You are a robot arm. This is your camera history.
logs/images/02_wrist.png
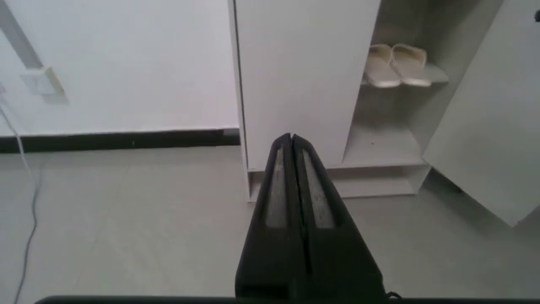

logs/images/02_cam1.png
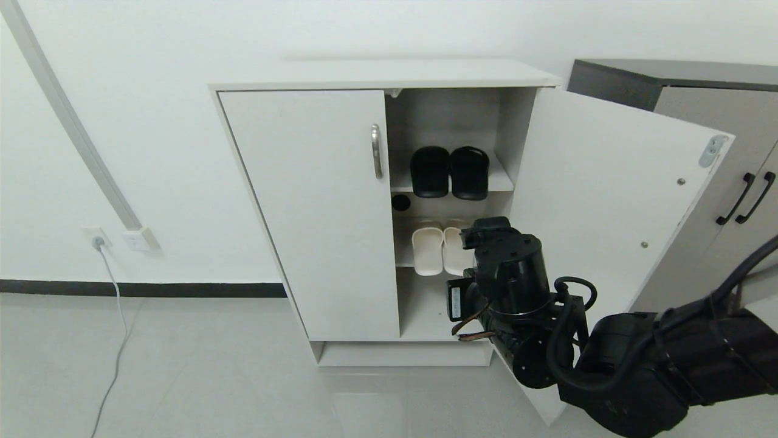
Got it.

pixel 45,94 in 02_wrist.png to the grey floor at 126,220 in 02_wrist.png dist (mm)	438
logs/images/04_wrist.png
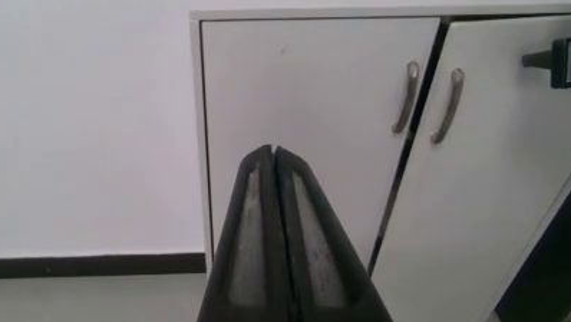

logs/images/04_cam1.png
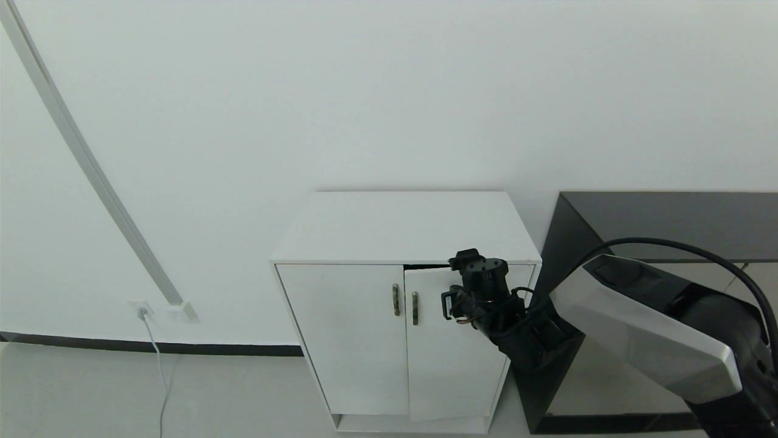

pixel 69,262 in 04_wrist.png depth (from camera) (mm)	1028
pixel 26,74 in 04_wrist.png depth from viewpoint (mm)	744
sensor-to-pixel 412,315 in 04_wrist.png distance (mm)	857
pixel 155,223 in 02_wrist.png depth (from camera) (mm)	757
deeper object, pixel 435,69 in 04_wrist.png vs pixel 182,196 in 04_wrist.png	pixel 182,196 in 04_wrist.png
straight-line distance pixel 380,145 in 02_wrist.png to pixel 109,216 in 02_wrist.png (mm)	788
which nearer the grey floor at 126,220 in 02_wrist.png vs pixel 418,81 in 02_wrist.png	pixel 418,81 in 02_wrist.png
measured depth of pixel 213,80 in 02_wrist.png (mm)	816
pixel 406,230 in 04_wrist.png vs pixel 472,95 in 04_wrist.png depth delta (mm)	140
